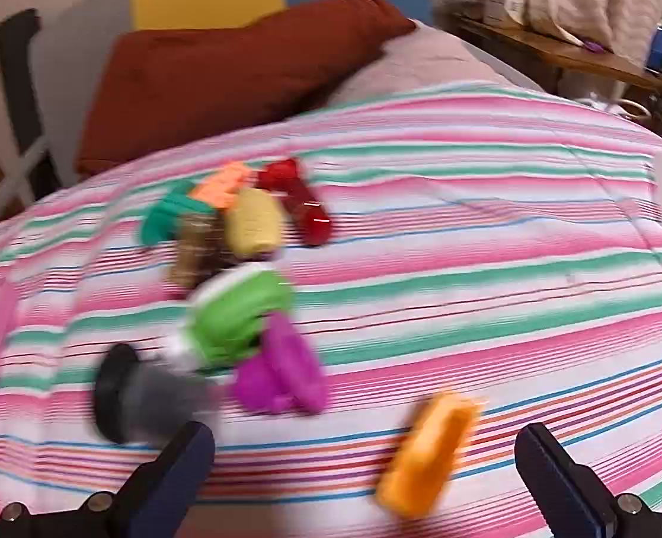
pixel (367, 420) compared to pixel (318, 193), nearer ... pixel (367, 420)
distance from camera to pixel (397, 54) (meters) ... 0.55
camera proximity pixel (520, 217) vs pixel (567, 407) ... pixel (567, 407)
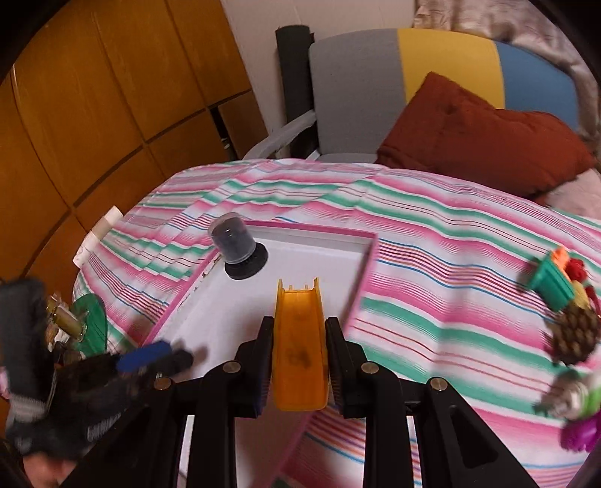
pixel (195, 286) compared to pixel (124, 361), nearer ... pixel (124, 361)
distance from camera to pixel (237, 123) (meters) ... 1.06
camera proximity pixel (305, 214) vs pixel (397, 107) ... pixel (305, 214)
